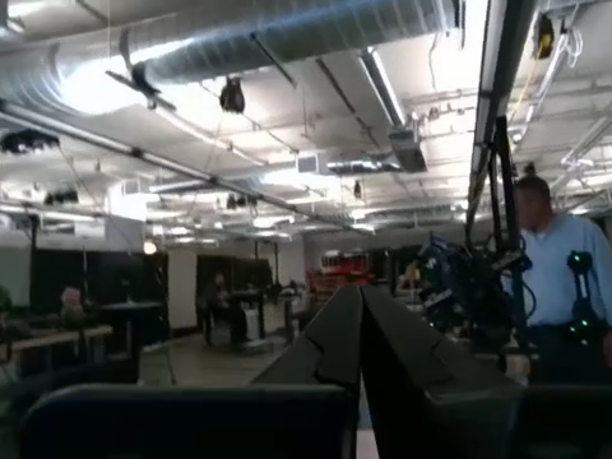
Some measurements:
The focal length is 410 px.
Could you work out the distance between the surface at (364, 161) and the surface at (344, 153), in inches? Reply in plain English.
A string stretched from the surface at (364, 161) to the surface at (344, 153) would measure 9.2 in.
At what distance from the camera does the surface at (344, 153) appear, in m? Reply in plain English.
The surface at (344, 153) lies at roughly 4.656 m from the camera.
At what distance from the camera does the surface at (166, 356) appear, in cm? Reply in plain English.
The range from the camera to the surface at (166, 356) is 456.7 cm.
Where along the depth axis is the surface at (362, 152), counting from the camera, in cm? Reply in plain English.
The surface at (362, 152) is at a depth of 463.4 cm.
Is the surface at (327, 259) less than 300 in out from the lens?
Yes.
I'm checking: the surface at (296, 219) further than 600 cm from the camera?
No.
